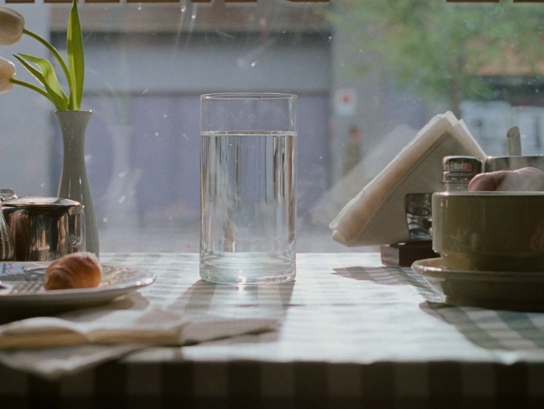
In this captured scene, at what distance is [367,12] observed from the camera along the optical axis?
4.77ft

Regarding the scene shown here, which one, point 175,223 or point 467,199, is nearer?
point 467,199

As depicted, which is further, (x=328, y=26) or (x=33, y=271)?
(x=328, y=26)

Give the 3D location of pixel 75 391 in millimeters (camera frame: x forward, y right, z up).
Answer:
(376, -106, -101)

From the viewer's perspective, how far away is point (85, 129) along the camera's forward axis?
2.74ft

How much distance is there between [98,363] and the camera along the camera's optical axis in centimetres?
37

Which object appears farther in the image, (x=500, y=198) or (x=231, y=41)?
(x=231, y=41)

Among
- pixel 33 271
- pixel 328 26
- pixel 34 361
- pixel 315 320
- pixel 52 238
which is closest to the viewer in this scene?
pixel 34 361

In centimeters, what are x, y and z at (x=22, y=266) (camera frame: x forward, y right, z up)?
(61, -22, -6)

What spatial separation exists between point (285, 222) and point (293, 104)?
118 mm

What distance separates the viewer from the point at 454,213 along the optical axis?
1.81 feet

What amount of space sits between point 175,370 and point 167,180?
1045 mm

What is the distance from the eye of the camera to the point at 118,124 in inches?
54.1

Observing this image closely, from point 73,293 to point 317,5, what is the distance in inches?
38.1

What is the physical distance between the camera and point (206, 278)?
0.72 meters

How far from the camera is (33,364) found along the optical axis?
1.16 ft

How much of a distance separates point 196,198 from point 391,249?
654 mm

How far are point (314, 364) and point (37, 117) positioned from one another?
1123mm

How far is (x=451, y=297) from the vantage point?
564mm

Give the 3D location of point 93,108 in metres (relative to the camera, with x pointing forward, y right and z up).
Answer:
(1.37, -0.35, 0.19)

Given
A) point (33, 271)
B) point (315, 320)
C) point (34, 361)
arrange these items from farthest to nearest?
point (33, 271)
point (315, 320)
point (34, 361)

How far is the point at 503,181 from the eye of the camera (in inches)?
28.8

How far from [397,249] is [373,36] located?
0.69m
